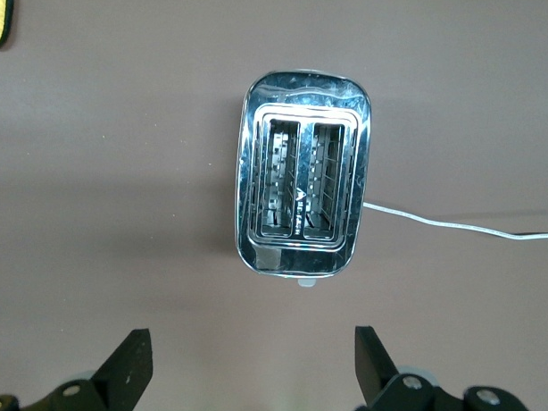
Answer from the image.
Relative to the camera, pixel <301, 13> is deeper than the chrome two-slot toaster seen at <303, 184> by 12.8 cm.
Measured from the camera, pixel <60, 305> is 62.8 cm away.
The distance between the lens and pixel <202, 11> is 54.2 cm.
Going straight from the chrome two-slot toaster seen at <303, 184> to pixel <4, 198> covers 52.6 cm.
